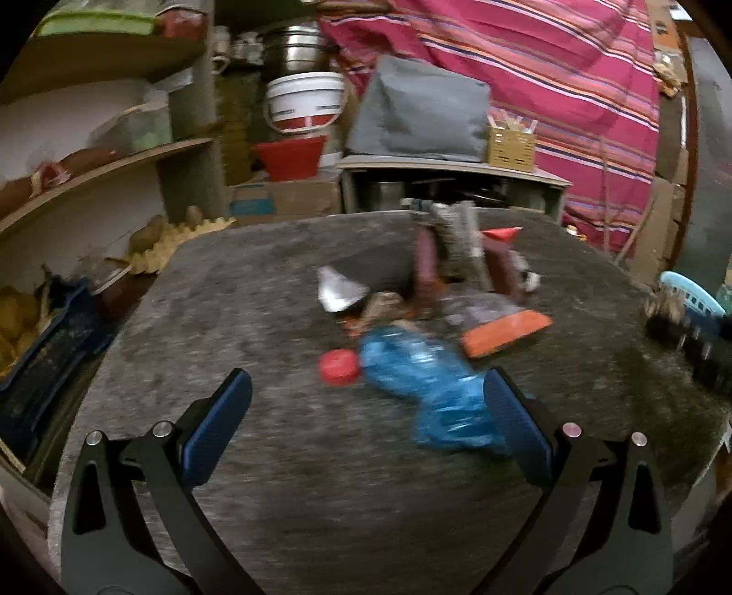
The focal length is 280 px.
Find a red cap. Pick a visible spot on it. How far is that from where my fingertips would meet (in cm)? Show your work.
Where the fingertips would meet: at (365, 366), depth ≈ 13.1 cm
Red cap: at (337, 367), depth ≈ 20.2 cm
Ahead = object depth - fingertip depth = 20.2 - 13.1 = 7.1 cm
Right of the fingertips ≈ -2.0 cm
Down from the fingertips ≈ 2.0 cm
Distance = √(ahead² + right² + down²) = √(7.1² + (-2.0)² + 2.0²) = 7.6 cm
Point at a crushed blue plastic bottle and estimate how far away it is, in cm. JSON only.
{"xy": [426, 389], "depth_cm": 15.7}
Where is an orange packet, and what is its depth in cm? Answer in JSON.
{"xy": [506, 331], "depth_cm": 19.9}
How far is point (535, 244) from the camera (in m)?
0.390
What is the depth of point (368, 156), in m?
0.902
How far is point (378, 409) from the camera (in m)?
0.181
